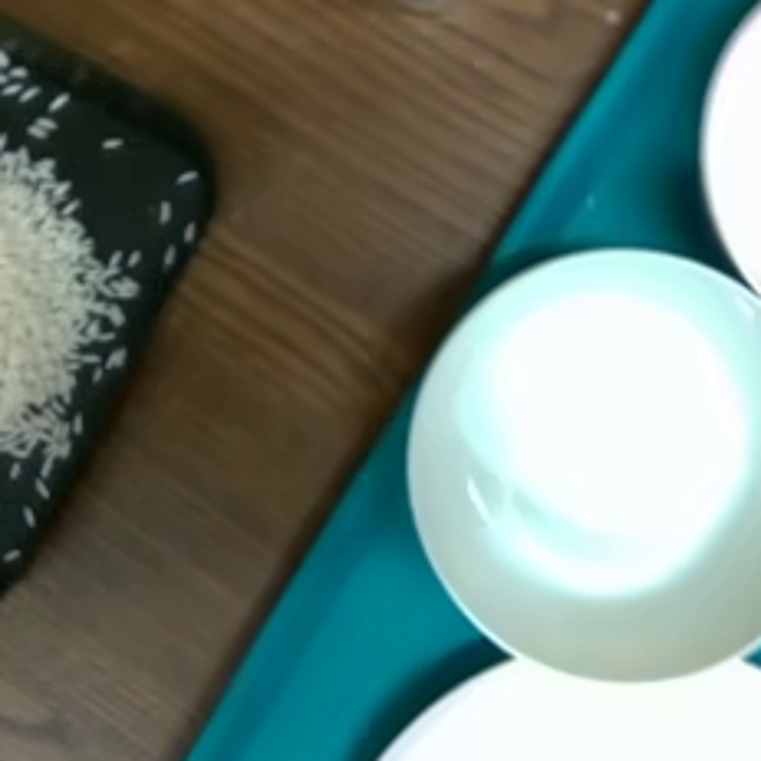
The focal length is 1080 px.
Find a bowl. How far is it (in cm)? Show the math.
Pixel: (620, 449)
Edge pixels: (625, 252), (625, 680)
Size in the image = 680 - 252 = 428 px
Actual size ≈ 12.0 cm
Depth = focal length * actual size / size in the image = 1080 * 12.0 / 428 = 30.3 cm
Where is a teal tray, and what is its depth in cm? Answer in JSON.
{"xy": [364, 647], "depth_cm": 33.9}
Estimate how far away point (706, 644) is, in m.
0.300
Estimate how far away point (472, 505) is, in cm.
32.3
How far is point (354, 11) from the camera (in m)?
0.353
